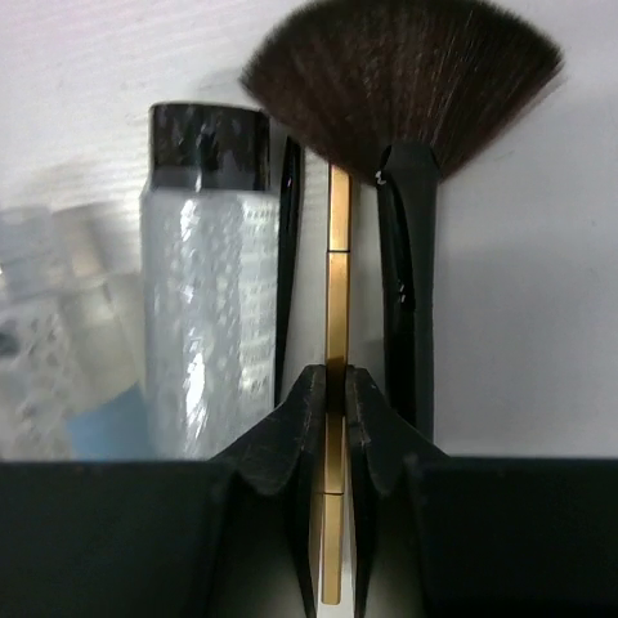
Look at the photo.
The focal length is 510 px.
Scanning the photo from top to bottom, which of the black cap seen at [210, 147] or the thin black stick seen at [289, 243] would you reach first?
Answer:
The black cap
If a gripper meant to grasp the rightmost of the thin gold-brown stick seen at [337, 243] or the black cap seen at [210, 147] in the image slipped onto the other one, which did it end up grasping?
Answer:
The black cap
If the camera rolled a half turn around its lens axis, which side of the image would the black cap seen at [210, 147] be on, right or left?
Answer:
Right
